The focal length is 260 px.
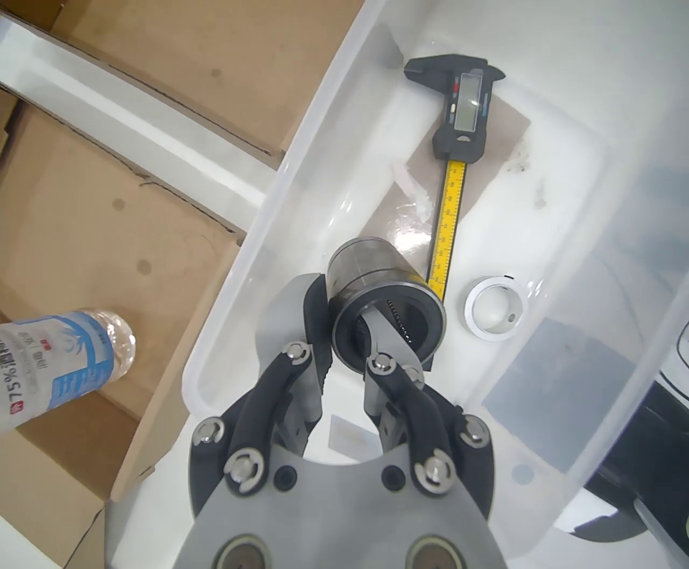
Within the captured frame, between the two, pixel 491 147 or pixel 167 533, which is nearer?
pixel 491 147

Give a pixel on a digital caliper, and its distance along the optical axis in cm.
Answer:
(457, 135), 17.3 cm

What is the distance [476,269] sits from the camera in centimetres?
19.9

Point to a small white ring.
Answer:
[493,316]

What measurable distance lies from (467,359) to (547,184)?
149mm

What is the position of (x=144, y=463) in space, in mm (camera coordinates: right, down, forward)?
(-143, 121, 178)

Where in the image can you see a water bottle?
(60,366)

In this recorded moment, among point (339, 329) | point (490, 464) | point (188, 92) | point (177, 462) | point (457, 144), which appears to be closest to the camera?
point (490, 464)

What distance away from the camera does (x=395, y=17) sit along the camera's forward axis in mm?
117

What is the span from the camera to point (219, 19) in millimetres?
190

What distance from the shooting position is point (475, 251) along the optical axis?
198 mm

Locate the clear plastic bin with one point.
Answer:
[302, 155]

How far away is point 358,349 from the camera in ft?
0.420

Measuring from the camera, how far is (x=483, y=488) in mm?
61

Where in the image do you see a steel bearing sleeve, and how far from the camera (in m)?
(377, 279), 0.119 m

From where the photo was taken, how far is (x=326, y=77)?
10.3cm

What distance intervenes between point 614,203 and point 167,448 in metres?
0.419

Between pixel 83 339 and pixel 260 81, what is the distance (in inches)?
9.24

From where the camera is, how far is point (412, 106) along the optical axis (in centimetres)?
18.9

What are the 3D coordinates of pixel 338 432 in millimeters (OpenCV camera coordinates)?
(-1, 77, 145)

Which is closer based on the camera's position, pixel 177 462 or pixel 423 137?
pixel 423 137

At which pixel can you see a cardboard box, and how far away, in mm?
(108, 231), 212 mm

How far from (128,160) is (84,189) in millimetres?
49
